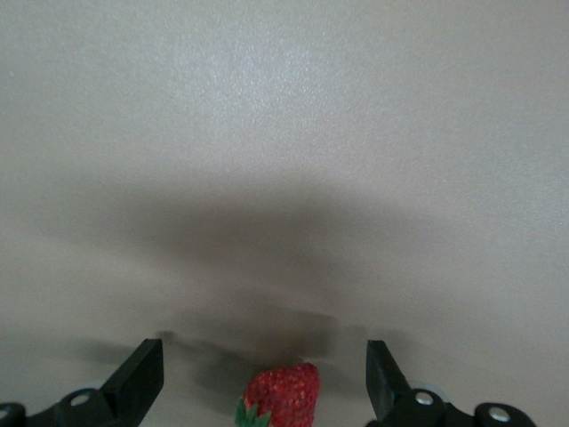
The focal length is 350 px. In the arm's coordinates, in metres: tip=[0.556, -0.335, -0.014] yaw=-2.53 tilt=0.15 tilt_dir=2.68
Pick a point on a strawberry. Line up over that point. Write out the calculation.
Strawberry: pixel (281, 395)
Going straight down, the gripper lands at: (265, 347)
Offset right in the image ≈ 0.006 m
Offset up in the image ≈ -0.007 m
Image right, in the arm's axes = (cos(yaw), sin(yaw)) = (cos(-2.53), sin(-2.53)) = (-0.819, -0.574)
Image up, in the arm's axes = (-sin(yaw), cos(yaw)) = (0.574, -0.819)
Move = offset right * image right + offset up * image up = 0.006 * (-0.819, -0.574) + (-0.007) * (0.574, -0.819) = (-0.009, 0.002) m
New position = tip + move = (0.556, -0.335) + (-0.009, 0.002) = (0.547, -0.333) m
Distance to move = sqrt((-0.009)^2 + 0.002^2) = 0.009 m
Lined up before moving (within 0.02 m)? 0.009 < 0.02, so yes
